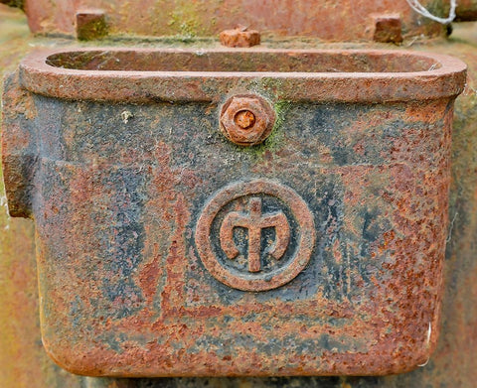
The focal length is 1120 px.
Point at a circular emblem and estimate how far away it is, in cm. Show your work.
Location: (255, 235)
Edge pixels: (196, 243), (314, 227)
Size in pixels = √((314 - 196)² + (243 - 227)²) = 119 px
Physical size ≈ 4.8 cm
Depth = focal length · physical size / size in pixels = 1120 · 4.8 / 119 = 45.2 cm
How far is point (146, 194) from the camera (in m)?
0.45
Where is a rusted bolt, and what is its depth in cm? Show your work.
Location: (246, 119)
Edge pixels: (221, 121), (274, 118)
Size in pixels = √((274 - 221)² + (121 - 118)²) = 53 px
Physical size ≈ 2.1 cm
Depth = focal length · physical size / size in pixels = 1120 · 2.1 / 53 = 44.4 cm
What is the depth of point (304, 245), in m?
0.45
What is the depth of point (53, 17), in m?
0.58
